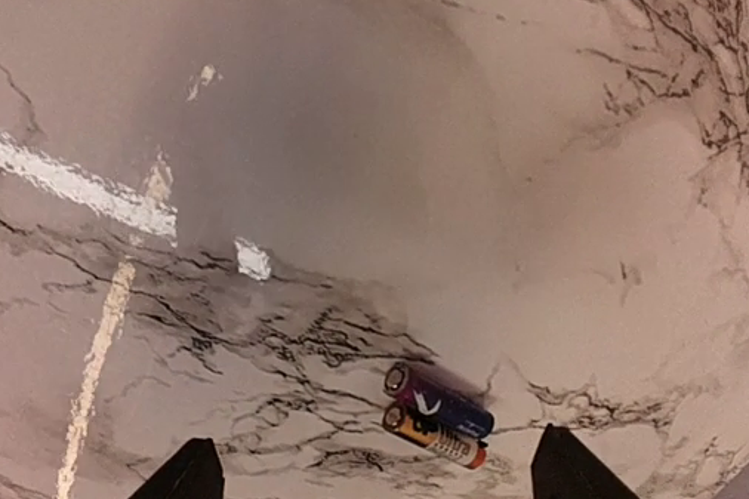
- the dark blue-purple battery offset from gripper (L/R): Right by 10 millimeters.
- the dark blue-purple battery along-axis offset from the fingertips: 39 millimeters.
